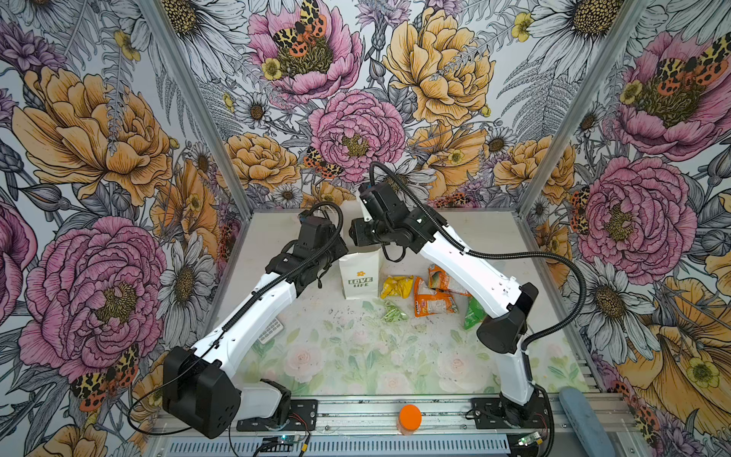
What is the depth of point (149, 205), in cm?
73.0
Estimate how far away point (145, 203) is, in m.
0.716
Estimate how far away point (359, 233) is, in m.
0.665
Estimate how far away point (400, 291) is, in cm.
89.9
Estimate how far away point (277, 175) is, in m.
1.145
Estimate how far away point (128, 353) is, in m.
0.670
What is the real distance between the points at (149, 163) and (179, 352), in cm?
54.7
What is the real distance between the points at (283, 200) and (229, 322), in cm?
86.3
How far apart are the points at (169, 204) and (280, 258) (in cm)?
46.3
